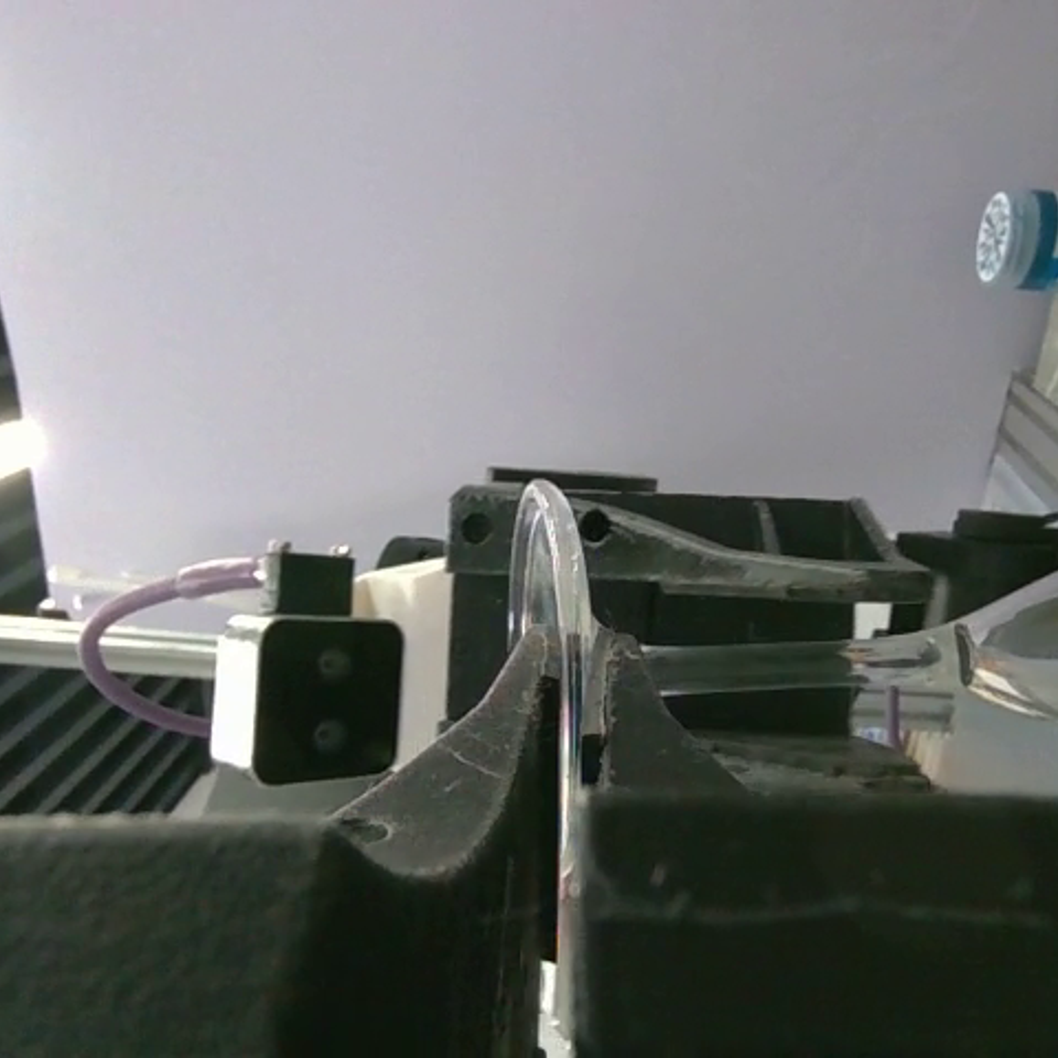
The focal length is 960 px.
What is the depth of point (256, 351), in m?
0.79
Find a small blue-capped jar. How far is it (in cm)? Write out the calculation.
Position in the image: (1050, 232)
Edges: (1044, 288), (1050, 193)
Apparent size = sqrt((1050 - 1044)^2 + (288 - 193)^2) = 95 px
Physical size: about 5.9 cm
Depth = focal length * physical size / apparent size = 960 * 5.9 / 95 = 59.6 cm
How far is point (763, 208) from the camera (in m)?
0.71
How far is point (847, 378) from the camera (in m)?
0.76
